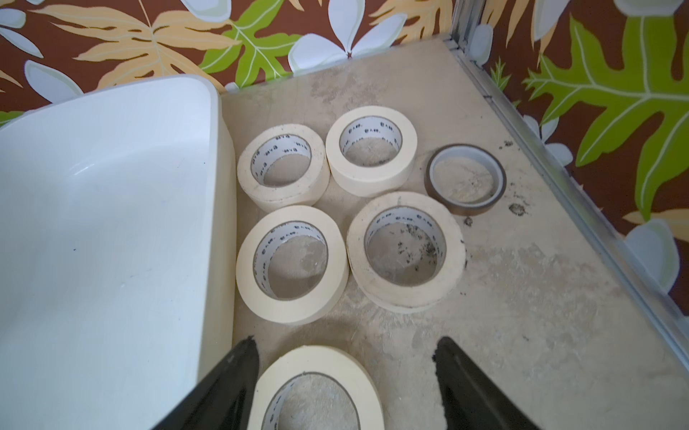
The spot at [191, 262] and the roll at [316, 387] differ in depth, and the closer of them is the roll at [316, 387].
The camera sees the spot at [388, 185] at a depth of 0.295 meters.
In this image, the spot at [177, 141] is behind the spot at [571, 263] by roughly 0.132 meters.
The nearer to the camera, of the spot at [346, 325] and the spot at [211, 92], is the spot at [346, 325].
The spot at [564, 251] sits 0.259 meters from the camera.
In the real scene, the roll at [316, 387] and the spot at [571, 263] are separated by 0.286 meters, point to point.
A straight line from the spot at [388, 185] to the spot at [564, 251] would be 0.198 meters long.
